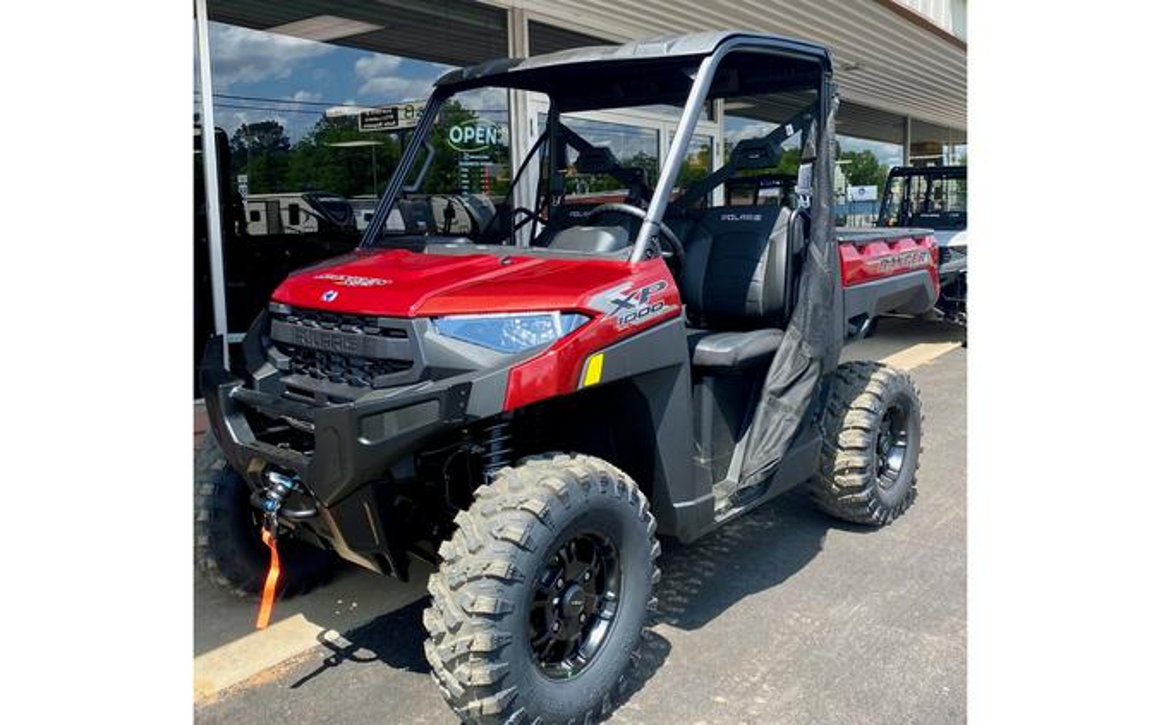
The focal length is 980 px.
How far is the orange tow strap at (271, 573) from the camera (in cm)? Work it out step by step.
Edges: (272, 530), (265, 629)
Actual size ≈ 30.5 cm
Apparent size = √((272 - 265)² + (629 - 530)²) = 99 px
Depth = focal length × actual size / apparent size = 980 × 30.5 / 99 = 301.9 cm
